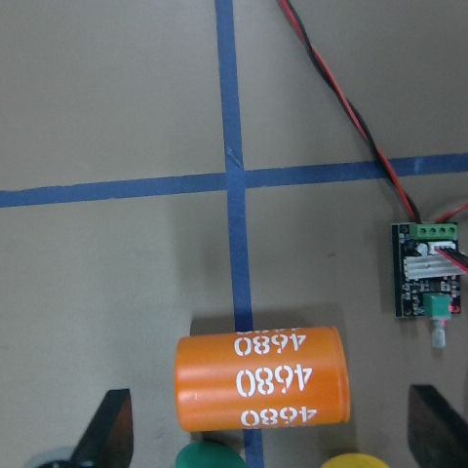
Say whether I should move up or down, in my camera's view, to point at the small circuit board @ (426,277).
It has to go up to point at the small circuit board.
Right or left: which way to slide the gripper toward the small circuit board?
Right, I think.
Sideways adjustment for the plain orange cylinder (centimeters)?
1.0 centimetres to the right, roughly.
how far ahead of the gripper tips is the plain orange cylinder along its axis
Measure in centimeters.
Something like 4.6 centimetres.
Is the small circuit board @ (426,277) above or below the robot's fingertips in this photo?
In the photo, the small circuit board @ (426,277) is above the robot's fingertips.
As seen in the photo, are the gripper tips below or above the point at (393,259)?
The gripper tips appear below the point at (393,259) in the photo.
